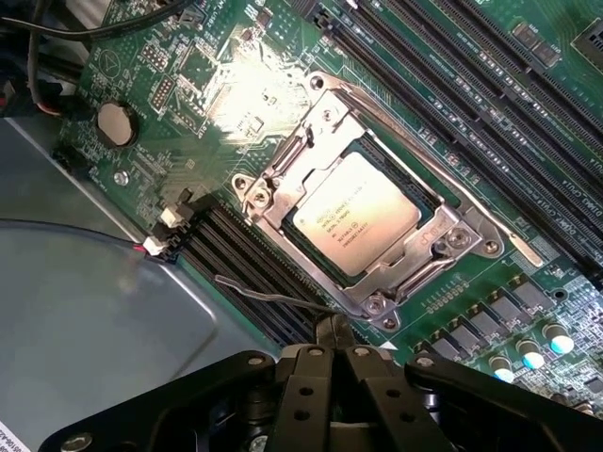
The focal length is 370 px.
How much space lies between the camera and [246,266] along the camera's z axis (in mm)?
182

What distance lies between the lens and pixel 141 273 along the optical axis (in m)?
0.19

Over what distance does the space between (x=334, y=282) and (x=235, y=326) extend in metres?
0.06

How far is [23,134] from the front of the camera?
0.20 m

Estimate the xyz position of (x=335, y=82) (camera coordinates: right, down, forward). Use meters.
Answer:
(0.014, -0.058, 0.144)

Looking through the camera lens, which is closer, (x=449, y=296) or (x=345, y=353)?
(x=345, y=353)

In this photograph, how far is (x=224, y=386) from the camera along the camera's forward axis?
93 millimetres

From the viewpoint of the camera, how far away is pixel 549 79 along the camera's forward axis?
0.12 metres

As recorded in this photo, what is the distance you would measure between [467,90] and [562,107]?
31 mm

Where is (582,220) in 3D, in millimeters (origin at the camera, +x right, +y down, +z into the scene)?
(99, -3, 129)

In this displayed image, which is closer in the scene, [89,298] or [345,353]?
[345,353]

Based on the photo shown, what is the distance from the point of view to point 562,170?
0.421 feet

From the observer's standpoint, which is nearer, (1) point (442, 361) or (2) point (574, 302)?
(1) point (442, 361)

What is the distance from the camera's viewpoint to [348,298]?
0.562 feet

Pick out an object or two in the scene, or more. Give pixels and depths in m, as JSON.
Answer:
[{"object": "motherboard", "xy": [188, 66], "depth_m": 0.162}, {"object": "cpu", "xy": [356, 224], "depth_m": 0.153}]

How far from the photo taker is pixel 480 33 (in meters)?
0.12

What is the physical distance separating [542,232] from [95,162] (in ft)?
0.69

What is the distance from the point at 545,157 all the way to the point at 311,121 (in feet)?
0.28
